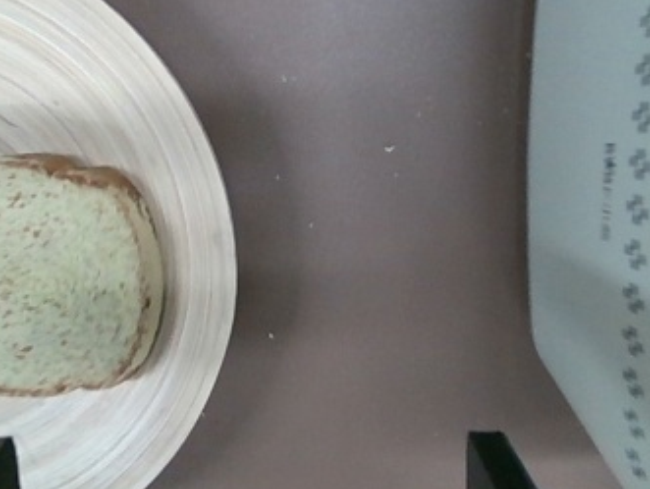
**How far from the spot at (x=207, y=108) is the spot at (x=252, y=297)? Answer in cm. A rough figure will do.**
approx. 10 centimetres

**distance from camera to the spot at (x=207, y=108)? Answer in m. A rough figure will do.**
approx. 0.36 metres

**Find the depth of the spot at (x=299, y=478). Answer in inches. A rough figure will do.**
approx. 16 inches

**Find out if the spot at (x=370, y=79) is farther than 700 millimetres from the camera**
no

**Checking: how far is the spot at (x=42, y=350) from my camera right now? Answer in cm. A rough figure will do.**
approx. 35 centimetres

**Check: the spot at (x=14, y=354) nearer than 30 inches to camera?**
yes

